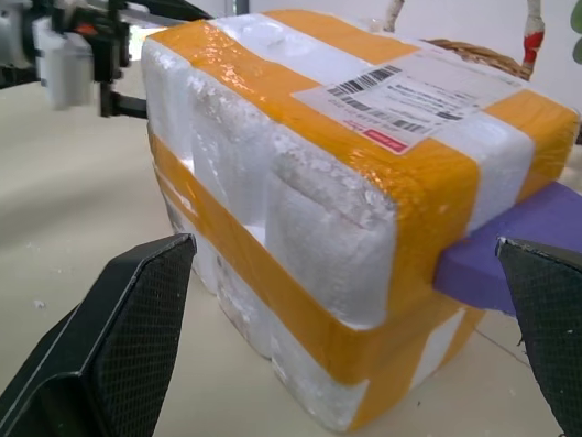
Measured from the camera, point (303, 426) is 11 in away.
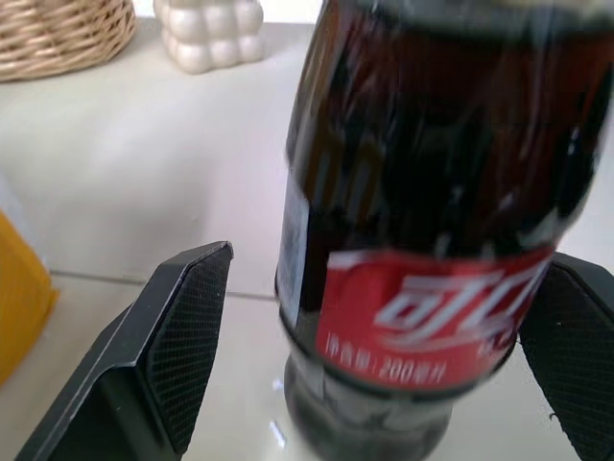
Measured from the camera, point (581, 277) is 3 in away.
